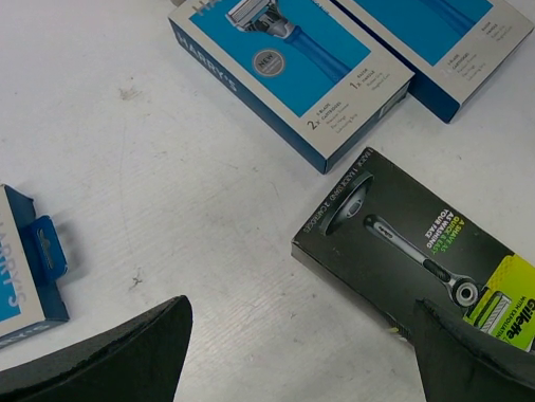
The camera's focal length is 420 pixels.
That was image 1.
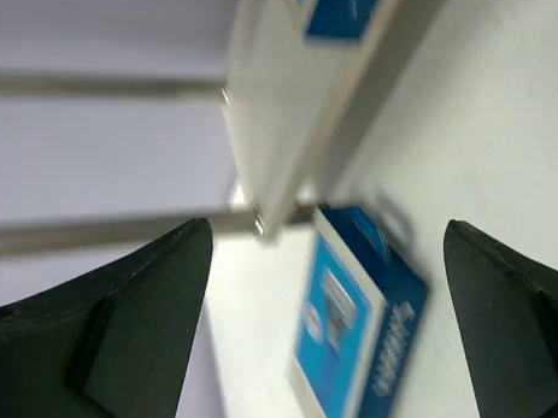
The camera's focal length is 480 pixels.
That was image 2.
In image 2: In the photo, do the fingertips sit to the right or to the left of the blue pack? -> left
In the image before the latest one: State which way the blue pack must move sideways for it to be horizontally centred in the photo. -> right
